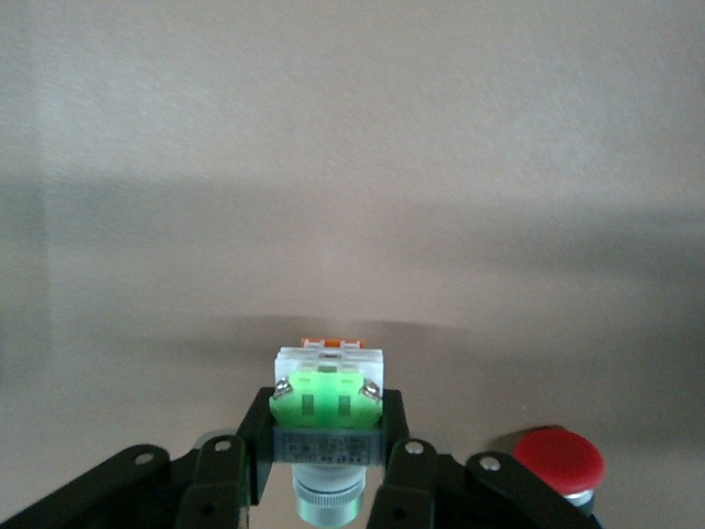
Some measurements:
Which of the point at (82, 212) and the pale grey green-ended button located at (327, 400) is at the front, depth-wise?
pale grey green-ended button located at (327, 400)
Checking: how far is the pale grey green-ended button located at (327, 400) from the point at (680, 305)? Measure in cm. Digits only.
17.6
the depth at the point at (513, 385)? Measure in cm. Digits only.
21.0
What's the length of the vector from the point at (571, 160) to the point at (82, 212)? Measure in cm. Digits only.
22.3
